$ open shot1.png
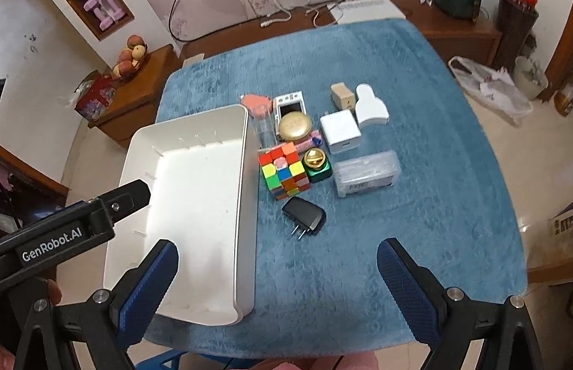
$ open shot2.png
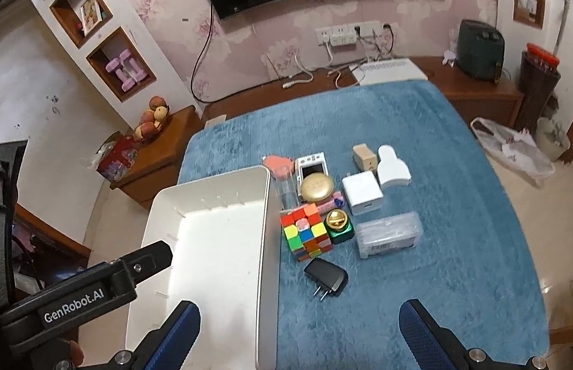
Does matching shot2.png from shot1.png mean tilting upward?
yes
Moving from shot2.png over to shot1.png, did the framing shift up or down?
down
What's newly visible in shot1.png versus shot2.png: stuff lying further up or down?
down
